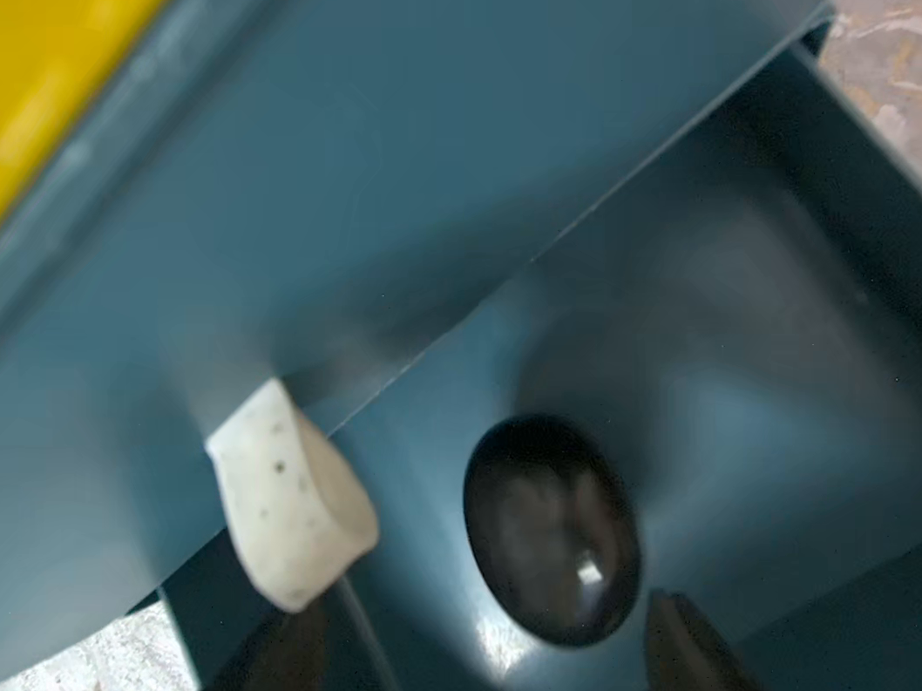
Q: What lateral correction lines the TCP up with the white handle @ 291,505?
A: 2.3 centimetres left
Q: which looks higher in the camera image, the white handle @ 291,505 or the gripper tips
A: the white handle @ 291,505
